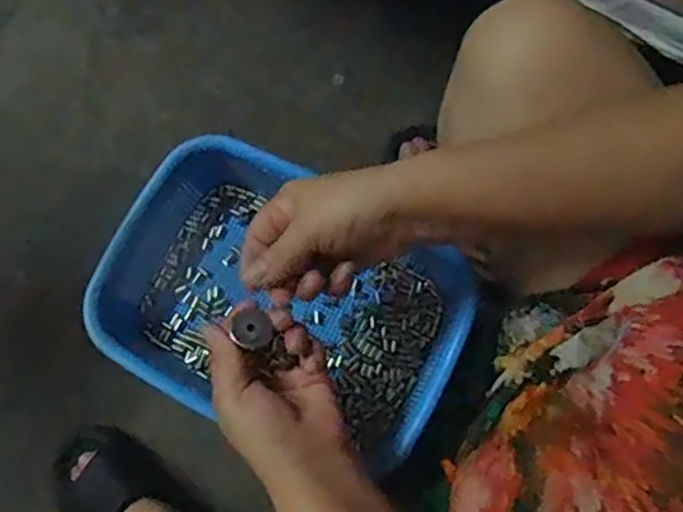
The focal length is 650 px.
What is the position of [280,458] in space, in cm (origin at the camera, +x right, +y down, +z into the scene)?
(-3.7, 12.3, 39.7)

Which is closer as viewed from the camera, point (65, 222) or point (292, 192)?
point (292, 192)

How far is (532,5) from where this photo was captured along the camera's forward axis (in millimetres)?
435

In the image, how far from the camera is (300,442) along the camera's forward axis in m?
0.40

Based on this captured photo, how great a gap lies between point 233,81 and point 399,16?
0.26 metres

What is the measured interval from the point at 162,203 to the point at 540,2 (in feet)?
1.18

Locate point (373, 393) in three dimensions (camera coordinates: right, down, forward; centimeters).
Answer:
(2.7, 11.8, 56.1)

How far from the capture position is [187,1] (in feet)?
3.03

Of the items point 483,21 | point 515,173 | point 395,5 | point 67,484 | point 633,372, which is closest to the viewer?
point 633,372

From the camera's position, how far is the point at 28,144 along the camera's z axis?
0.94m

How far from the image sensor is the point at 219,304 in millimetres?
589

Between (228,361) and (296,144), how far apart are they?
60.3cm

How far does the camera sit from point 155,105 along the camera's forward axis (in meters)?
0.96

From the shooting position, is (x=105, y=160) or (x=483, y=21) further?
(x=105, y=160)

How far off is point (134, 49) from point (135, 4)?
0.06 metres

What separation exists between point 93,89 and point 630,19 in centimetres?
72.8

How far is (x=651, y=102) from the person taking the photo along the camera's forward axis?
0.40 meters

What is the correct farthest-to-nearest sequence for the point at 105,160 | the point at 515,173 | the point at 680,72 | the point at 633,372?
the point at 105,160, the point at 680,72, the point at 515,173, the point at 633,372

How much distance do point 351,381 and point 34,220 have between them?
23.78 inches

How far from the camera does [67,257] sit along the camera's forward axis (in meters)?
0.94

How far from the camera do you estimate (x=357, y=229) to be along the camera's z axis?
415 millimetres

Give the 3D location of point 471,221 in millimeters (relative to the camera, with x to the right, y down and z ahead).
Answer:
(82, -21, 411)

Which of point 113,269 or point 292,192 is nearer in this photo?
point 292,192
